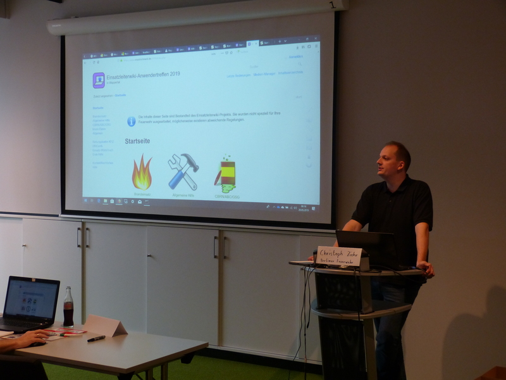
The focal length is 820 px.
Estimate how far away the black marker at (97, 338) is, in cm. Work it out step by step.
Edges: (87, 341), (105, 336)
Real span across the view ≈ 10.8 cm
Span in the image = √((105 - 87)² + (341 - 336)²) = 19 px
Depth = focal length × real span / span in the image = 820 × 10.8 / 19 = 466.1 cm
